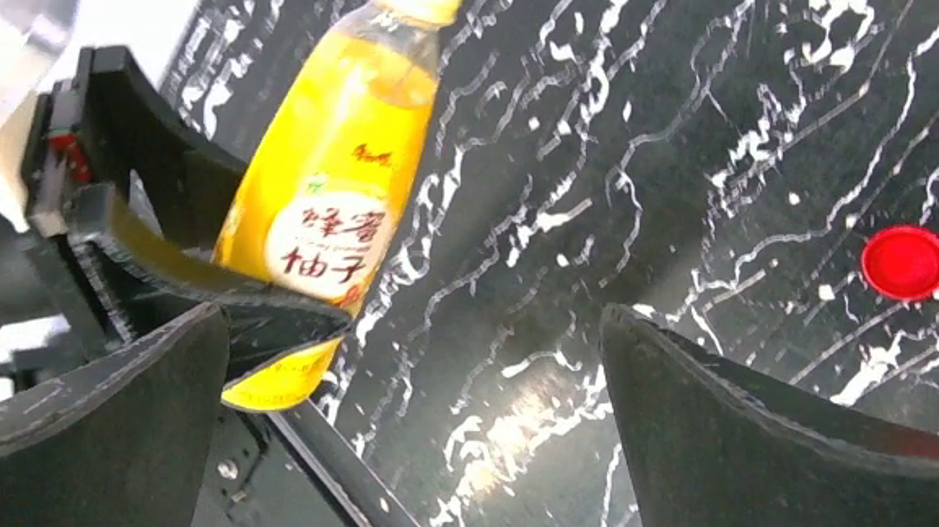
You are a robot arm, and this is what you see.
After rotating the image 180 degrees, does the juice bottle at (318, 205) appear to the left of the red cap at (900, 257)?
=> no
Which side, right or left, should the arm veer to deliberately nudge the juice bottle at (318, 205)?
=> left
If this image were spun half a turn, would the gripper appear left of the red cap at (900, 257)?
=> no
